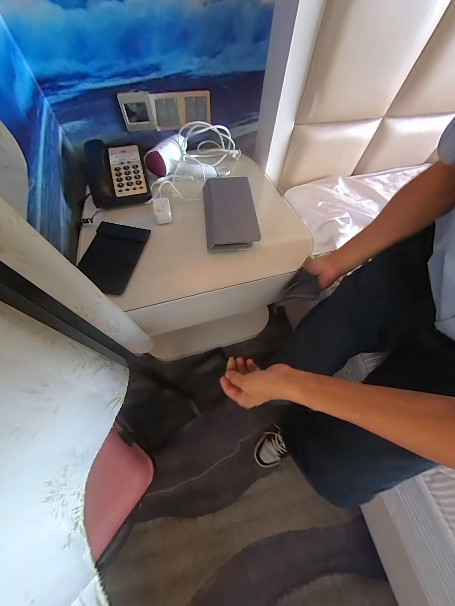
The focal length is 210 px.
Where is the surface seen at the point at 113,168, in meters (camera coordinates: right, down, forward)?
(-0.324, -0.383, 0.605)

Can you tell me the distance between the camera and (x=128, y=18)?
467mm

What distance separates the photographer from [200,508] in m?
0.75

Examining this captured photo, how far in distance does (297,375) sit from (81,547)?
0.39 metres

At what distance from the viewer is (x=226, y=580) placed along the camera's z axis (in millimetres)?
690

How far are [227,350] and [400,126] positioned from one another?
1034 mm

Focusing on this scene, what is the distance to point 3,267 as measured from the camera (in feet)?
0.60

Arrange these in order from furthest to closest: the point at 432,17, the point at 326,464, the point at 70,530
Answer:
the point at 432,17
the point at 326,464
the point at 70,530

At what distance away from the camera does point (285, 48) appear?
0.55 metres

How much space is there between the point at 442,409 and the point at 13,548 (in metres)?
0.51

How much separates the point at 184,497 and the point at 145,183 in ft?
3.35

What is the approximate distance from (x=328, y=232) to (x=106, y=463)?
3.006 feet

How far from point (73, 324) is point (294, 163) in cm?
84.6

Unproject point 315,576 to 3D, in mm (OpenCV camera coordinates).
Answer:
(280, 869, 675)

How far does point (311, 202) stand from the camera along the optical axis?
717mm

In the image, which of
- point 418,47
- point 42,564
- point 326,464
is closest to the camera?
point 42,564

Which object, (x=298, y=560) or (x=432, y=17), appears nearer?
(x=432, y=17)

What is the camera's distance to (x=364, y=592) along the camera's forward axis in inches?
25.25

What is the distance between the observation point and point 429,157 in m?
0.81

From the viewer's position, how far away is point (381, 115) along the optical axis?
668mm

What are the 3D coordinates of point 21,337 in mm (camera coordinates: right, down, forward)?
(-212, 35, 219)

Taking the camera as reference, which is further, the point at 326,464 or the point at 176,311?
the point at 176,311

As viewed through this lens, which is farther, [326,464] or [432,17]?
[432,17]
